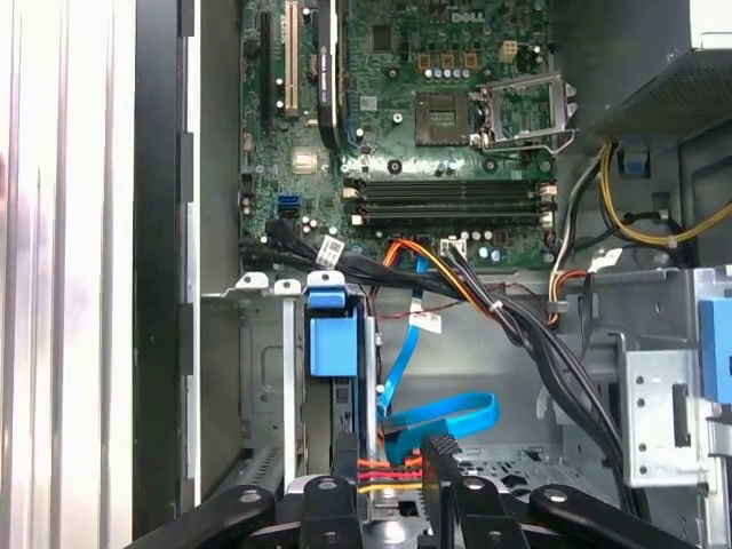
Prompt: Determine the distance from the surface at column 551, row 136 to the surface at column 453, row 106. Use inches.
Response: About 3.1 inches apart.

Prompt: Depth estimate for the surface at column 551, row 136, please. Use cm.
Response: Close to 33.6 centimetres.

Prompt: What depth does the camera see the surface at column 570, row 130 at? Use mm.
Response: Depth: 328 millimetres.

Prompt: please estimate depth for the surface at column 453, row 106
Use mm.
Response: The camera is 355 millimetres from the surface at column 453, row 106.

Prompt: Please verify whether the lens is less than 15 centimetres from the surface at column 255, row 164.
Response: Nope.

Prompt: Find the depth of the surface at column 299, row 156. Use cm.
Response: 35.3 centimetres from the camera.

